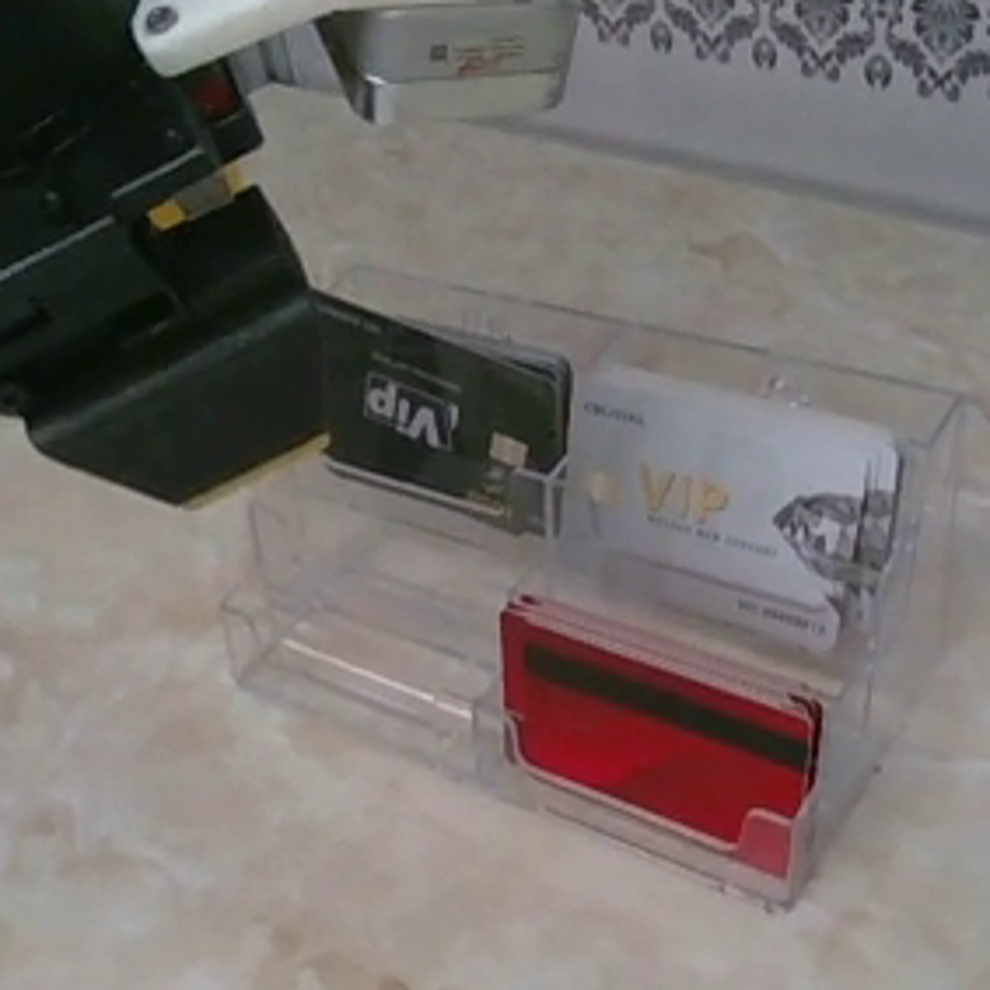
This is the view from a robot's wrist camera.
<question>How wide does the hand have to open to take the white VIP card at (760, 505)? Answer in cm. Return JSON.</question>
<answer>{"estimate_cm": 5.8}</answer>
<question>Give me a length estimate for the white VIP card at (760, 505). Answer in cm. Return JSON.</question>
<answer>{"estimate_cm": 8.9}</answer>
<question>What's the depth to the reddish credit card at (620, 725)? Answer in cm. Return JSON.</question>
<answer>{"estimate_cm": 36.7}</answer>
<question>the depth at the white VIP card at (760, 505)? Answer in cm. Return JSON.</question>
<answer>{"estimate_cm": 35.5}</answer>
